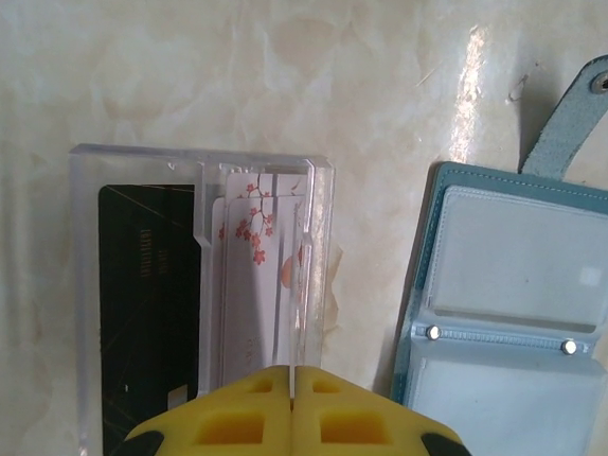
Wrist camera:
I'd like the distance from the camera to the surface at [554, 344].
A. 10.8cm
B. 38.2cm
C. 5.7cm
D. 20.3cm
D. 20.3cm
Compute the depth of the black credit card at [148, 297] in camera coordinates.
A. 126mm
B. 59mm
A. 126mm
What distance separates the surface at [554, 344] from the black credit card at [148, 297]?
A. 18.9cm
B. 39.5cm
A. 18.9cm
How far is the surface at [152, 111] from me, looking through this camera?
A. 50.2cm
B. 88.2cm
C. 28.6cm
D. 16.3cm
D. 16.3cm
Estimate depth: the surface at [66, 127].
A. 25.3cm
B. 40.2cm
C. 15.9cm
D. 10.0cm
C. 15.9cm
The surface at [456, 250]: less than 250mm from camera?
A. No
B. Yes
B. Yes
